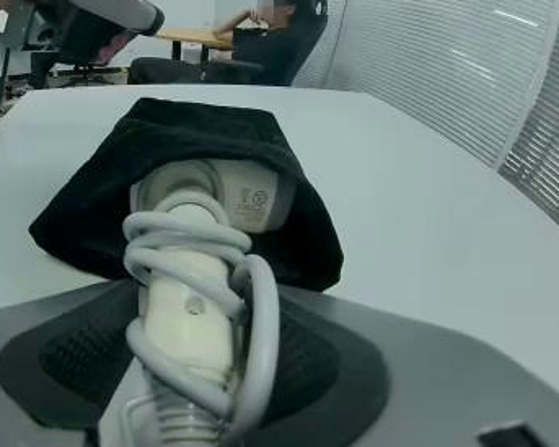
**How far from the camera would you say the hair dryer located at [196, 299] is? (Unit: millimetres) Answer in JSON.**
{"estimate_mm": 89}

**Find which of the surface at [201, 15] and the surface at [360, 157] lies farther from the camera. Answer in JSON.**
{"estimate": "surface at [201, 15]"}

